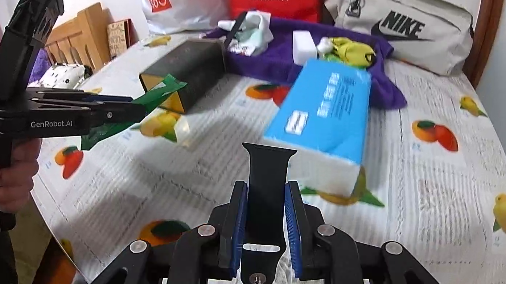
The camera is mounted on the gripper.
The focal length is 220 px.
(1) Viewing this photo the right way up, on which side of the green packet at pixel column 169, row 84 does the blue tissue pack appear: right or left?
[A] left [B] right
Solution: B
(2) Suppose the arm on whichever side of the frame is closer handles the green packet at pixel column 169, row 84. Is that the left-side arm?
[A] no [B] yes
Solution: B
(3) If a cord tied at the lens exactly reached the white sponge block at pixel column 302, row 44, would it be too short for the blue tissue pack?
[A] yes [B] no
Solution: B
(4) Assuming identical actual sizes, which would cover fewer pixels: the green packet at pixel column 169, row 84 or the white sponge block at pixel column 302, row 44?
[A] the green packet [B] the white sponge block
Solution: B
